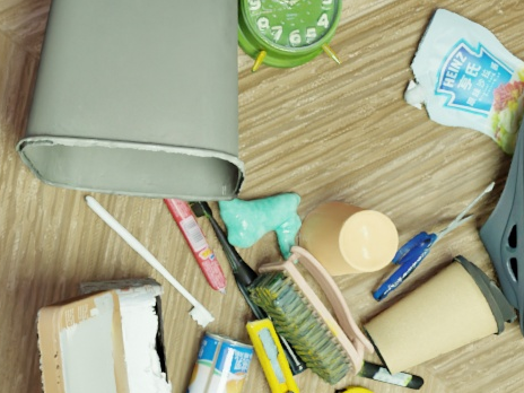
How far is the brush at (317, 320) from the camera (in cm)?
104.8
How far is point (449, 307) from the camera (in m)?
1.03
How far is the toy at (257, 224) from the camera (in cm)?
105.9
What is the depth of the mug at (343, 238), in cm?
103.4
